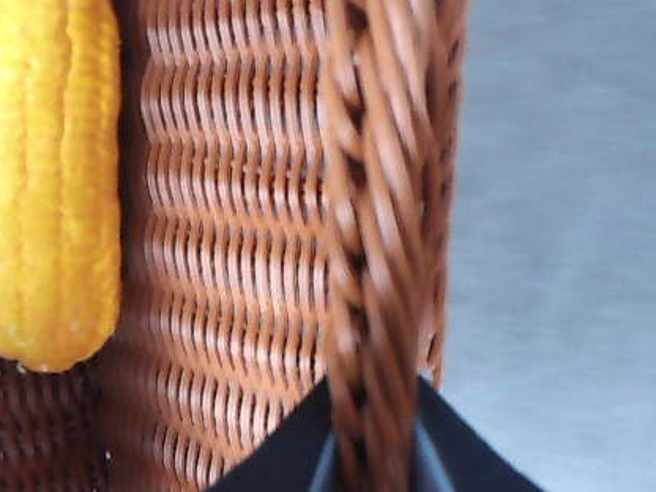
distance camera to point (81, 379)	25.2 cm
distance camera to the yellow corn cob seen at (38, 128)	20.6 cm
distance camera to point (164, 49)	21.0 cm
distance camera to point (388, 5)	9.9 cm
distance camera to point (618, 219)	29.1 cm
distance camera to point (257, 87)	18.8 cm
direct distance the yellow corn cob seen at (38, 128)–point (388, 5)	14.0 cm
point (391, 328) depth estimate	10.6 cm
